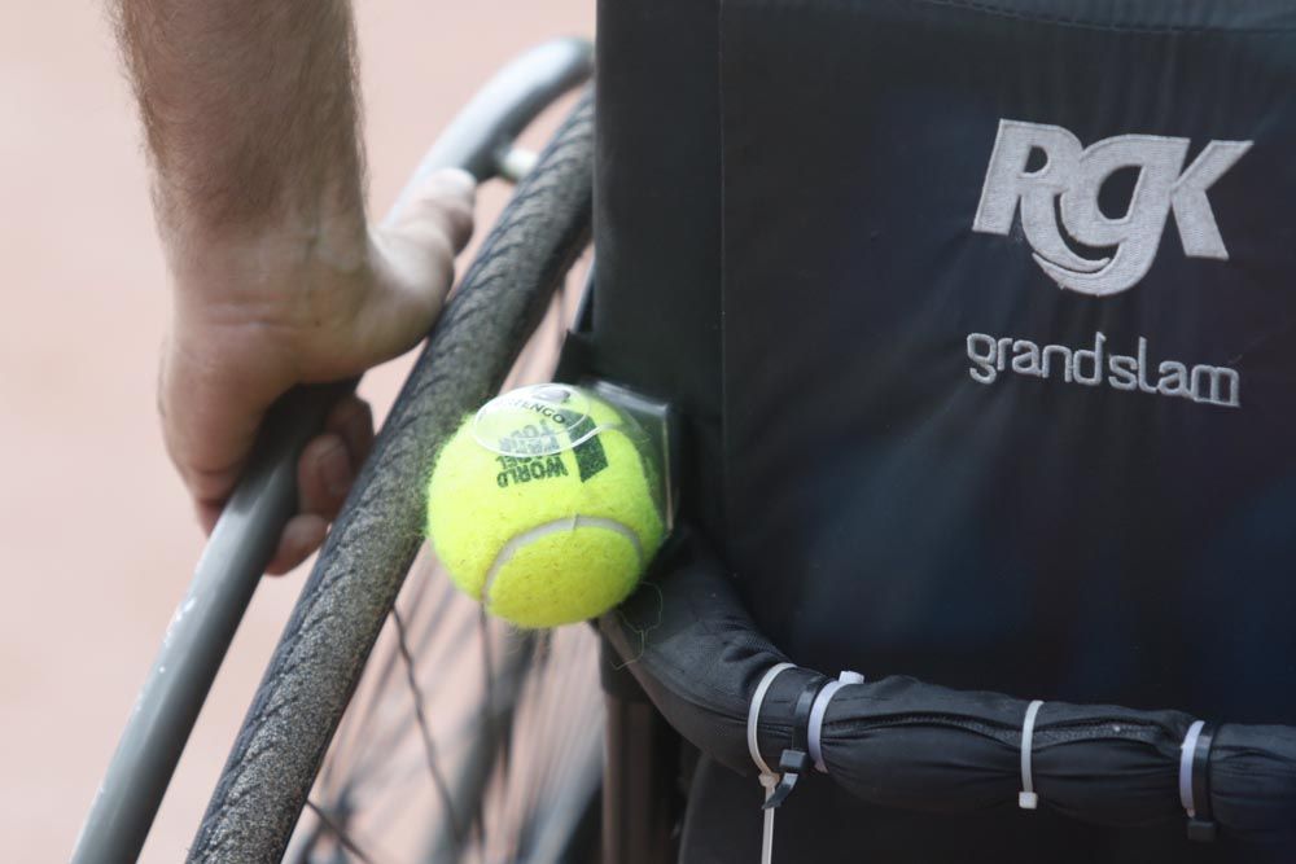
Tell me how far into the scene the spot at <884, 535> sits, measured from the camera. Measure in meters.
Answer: 0.810
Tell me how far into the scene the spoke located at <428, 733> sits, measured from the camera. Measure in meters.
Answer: 0.966
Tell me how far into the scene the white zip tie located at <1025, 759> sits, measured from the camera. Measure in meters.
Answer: 0.746
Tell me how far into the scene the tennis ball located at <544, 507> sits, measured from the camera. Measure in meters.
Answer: 0.807
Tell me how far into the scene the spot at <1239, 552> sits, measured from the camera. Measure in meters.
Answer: 0.771
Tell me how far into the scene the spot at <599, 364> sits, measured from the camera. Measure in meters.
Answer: 0.868
